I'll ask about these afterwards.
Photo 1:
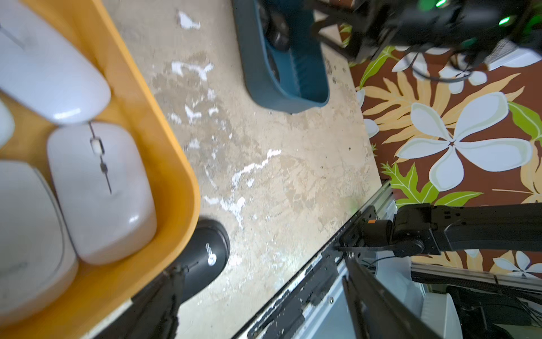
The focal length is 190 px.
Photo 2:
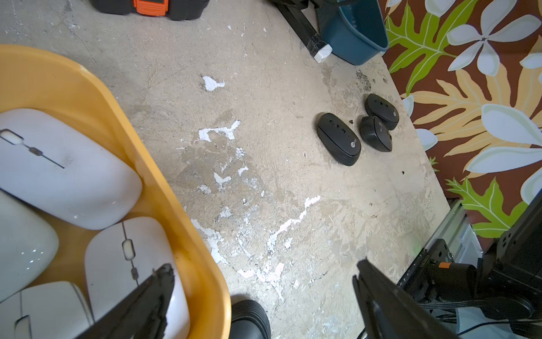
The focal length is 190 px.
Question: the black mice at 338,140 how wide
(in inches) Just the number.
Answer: 2.1

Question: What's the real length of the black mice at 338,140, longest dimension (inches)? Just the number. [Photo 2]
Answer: 3.6

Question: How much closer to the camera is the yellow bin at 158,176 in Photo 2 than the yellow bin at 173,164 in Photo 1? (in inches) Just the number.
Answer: 1.0

